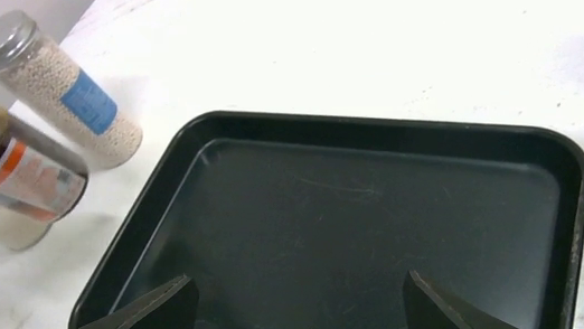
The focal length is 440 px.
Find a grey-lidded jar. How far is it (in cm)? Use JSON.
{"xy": [10, 49], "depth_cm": 34.8}
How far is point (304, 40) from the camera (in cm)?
46.0
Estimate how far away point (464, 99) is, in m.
0.351
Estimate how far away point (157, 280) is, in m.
0.366
